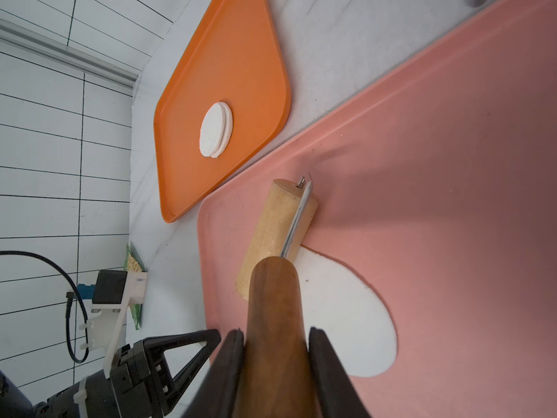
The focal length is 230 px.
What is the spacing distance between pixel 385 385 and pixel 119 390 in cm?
21.0

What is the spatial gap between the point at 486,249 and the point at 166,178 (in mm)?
439

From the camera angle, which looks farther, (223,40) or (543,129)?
(223,40)

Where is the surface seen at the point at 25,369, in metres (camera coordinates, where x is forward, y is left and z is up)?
(0.478, 0.516, -0.305)

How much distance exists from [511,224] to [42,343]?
0.769 m

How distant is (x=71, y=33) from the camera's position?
502mm

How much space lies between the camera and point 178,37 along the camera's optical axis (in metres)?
0.457

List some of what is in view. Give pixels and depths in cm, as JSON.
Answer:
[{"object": "orange tray", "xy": [241, 54], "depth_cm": 28.1}, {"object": "dough", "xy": [346, 314], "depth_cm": 17.0}, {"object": "wooden roller", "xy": [274, 232], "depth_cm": 17.1}]

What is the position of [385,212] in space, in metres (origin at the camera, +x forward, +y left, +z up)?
(0.155, -0.071, -0.002)

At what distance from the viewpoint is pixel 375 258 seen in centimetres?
15.8

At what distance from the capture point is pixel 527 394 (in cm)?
10.8

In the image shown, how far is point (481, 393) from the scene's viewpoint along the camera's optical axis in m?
0.119

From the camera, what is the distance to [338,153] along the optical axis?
0.597 feet

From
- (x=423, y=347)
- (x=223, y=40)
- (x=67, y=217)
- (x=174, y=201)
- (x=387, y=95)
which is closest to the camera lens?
(x=423, y=347)

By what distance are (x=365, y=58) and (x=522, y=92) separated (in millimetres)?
94

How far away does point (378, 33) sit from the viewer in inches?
6.52

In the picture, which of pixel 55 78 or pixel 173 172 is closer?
pixel 173 172

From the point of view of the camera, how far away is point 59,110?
548mm
